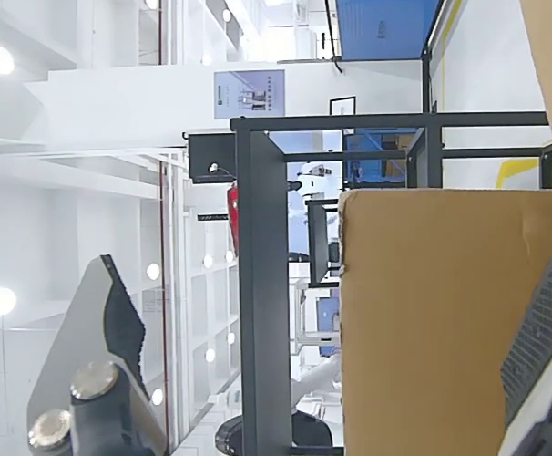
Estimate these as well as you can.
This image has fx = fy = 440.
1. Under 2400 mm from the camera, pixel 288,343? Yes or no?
Yes
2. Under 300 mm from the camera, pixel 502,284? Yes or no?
Yes
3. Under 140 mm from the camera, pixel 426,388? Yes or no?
No
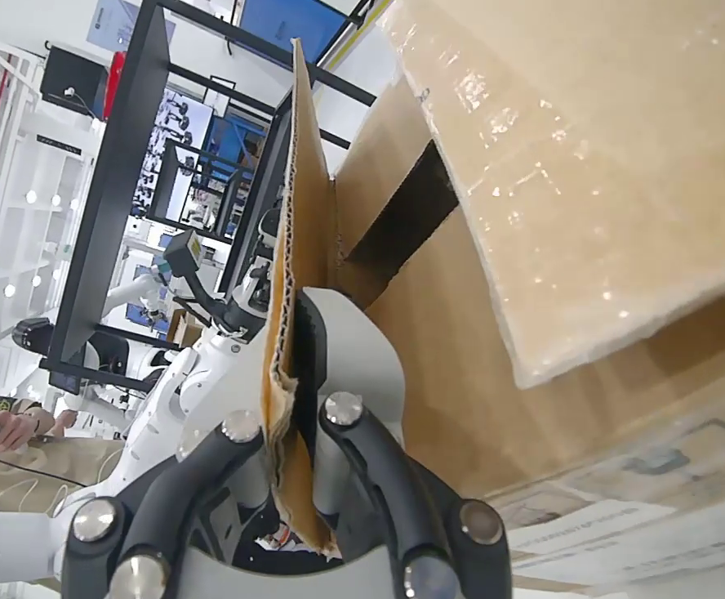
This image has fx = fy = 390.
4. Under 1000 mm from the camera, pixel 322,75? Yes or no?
Yes
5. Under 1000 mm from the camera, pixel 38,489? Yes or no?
Yes
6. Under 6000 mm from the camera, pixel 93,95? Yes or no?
Yes
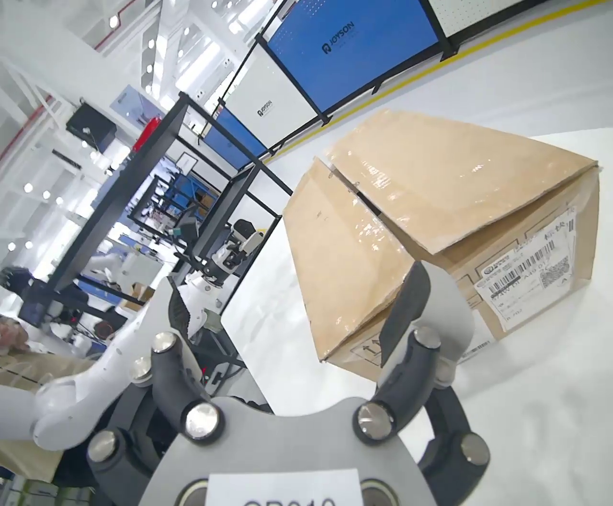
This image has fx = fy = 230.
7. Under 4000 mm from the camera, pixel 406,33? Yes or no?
Yes
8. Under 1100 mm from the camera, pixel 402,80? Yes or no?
No
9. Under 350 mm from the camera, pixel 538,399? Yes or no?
Yes
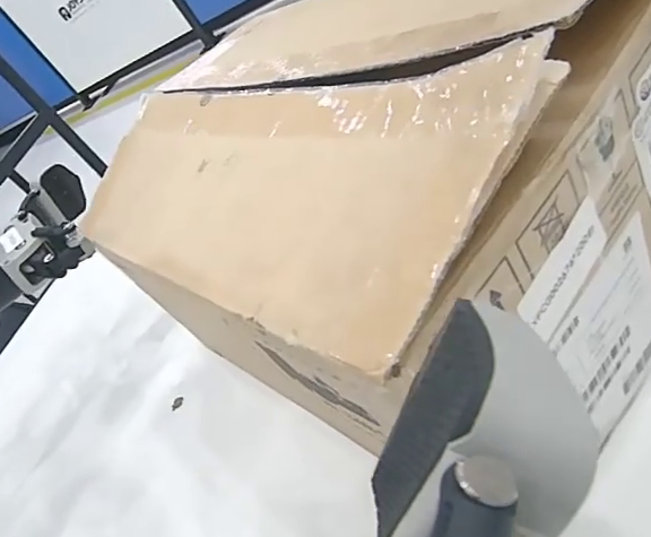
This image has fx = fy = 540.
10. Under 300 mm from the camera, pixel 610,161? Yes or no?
Yes
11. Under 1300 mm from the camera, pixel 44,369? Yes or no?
Yes
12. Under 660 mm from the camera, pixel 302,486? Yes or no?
Yes
